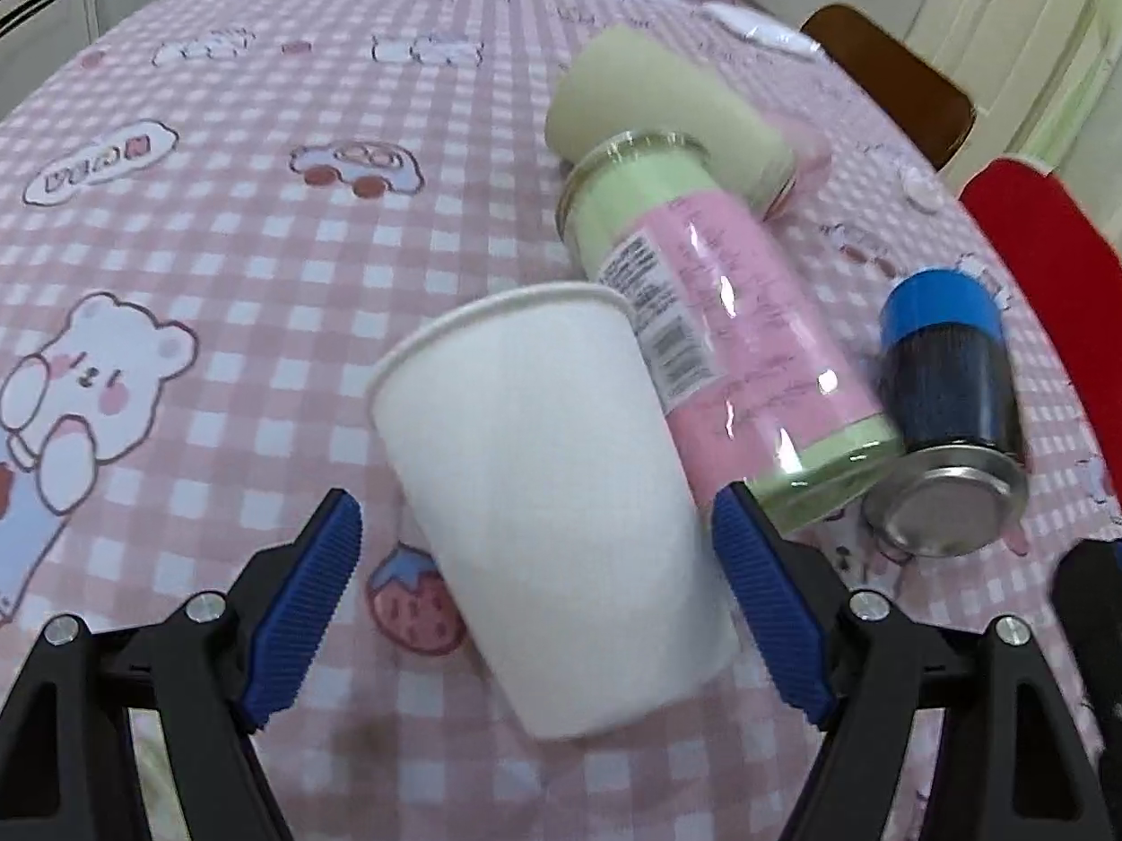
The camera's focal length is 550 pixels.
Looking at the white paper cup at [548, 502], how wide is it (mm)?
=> That'd be about 56 mm.
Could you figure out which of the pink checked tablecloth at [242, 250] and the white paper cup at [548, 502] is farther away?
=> Looks like the pink checked tablecloth.
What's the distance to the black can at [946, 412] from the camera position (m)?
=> I'd say 0.143 m.
